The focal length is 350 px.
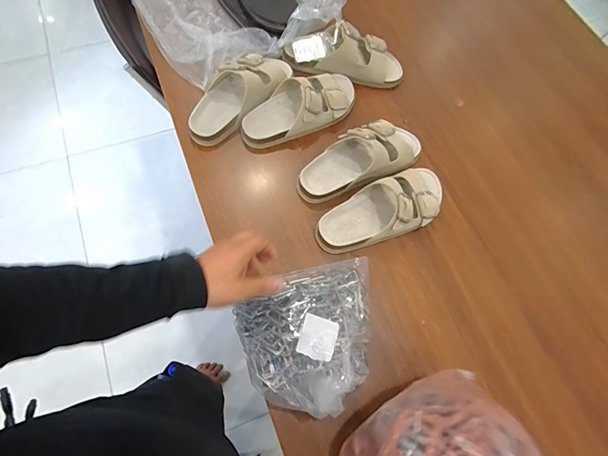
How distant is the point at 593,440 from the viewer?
0.53m

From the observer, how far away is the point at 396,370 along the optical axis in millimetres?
535

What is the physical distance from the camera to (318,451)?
0.48 m

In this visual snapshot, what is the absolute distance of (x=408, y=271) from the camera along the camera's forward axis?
596 mm

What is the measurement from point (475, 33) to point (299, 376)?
2.774 feet

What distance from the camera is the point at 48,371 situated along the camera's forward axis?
987 mm

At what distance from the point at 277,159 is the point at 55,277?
0.42m

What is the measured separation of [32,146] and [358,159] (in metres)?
1.40

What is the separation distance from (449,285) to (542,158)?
13.61 inches

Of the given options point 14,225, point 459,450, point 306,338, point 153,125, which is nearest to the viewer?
point 459,450

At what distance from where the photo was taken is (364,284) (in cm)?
56.9

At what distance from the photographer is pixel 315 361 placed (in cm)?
48.0

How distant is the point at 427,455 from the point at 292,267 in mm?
316

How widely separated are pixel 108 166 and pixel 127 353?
70.8 centimetres

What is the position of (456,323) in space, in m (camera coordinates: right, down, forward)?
(0.235, 0.148, 0.567)

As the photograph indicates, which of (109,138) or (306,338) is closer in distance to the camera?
(306,338)

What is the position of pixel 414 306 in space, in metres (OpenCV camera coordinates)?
(0.174, 0.124, 0.572)

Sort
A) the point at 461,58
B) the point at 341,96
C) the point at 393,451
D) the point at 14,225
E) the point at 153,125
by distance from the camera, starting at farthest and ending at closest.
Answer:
the point at 153,125 → the point at 14,225 → the point at 461,58 → the point at 341,96 → the point at 393,451

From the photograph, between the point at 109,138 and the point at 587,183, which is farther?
the point at 109,138

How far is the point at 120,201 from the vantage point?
4.197ft

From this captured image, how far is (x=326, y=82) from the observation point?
691mm

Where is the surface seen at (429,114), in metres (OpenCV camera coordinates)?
(0.249, -0.227, 0.723)

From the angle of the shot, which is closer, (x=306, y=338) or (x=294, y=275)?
(x=306, y=338)
